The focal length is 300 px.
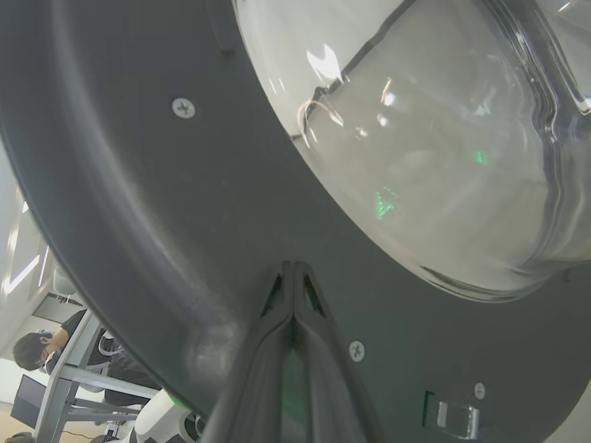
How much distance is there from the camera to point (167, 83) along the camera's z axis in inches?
4.43

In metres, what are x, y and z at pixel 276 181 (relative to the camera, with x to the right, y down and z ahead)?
(-0.008, -0.016, 0.125)

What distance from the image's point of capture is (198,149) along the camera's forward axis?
0.11m

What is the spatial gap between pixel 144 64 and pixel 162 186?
0.155 ft

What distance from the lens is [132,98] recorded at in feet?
0.35

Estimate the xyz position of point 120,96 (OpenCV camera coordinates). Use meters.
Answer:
(-0.062, -0.044, 0.104)

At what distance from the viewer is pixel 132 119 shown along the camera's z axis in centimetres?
10.5

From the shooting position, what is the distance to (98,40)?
104 millimetres

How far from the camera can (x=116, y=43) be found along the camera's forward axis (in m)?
0.11

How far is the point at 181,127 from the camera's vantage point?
0.11 meters

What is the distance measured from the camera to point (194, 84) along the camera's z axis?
4.62 inches

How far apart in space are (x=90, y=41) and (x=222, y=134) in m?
0.06
